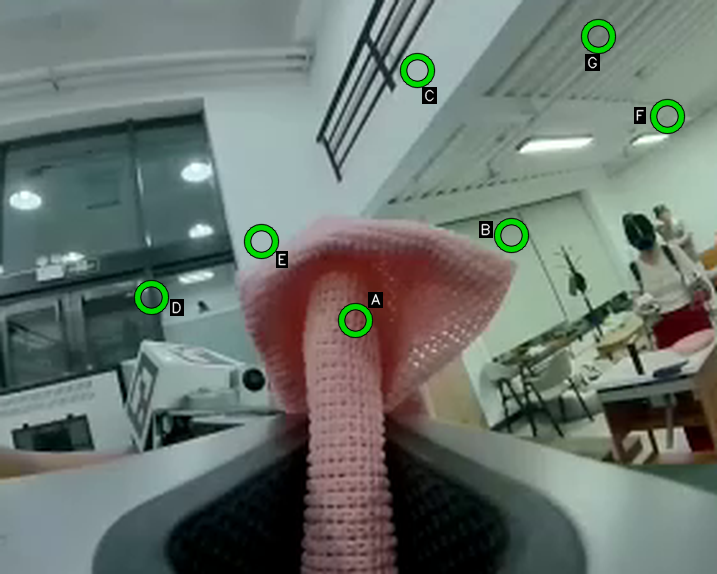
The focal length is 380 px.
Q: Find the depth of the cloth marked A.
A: about 0.10 m
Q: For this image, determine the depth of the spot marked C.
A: about 2.46 m
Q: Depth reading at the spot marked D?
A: about 3.73 m
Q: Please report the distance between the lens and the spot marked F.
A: about 4.48 m
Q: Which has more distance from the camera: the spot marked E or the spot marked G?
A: the spot marked E
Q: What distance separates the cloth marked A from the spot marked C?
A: about 2.86 m
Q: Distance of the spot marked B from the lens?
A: about 5.38 m
